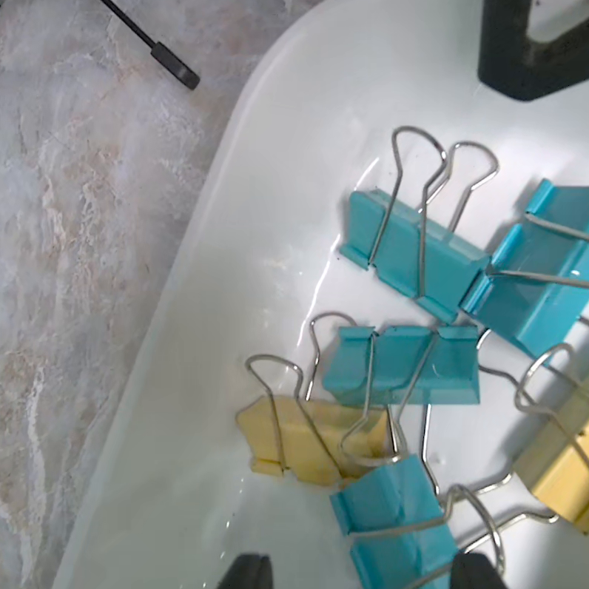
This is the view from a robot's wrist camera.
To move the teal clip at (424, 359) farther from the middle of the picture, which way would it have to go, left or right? Right.
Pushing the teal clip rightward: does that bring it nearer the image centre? No.
